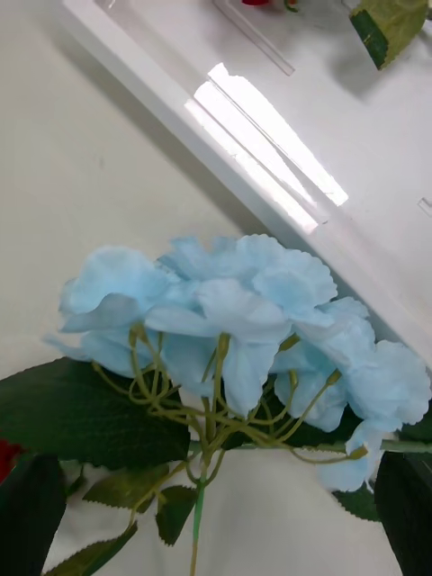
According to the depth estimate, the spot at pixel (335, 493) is 8.3 inches from the camera.
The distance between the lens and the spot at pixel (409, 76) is 7.7 inches.
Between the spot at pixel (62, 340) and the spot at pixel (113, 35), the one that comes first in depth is the spot at pixel (113, 35).
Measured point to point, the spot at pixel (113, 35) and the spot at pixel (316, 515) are 11.4 inches apart.
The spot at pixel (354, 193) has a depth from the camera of 7.8 inches.
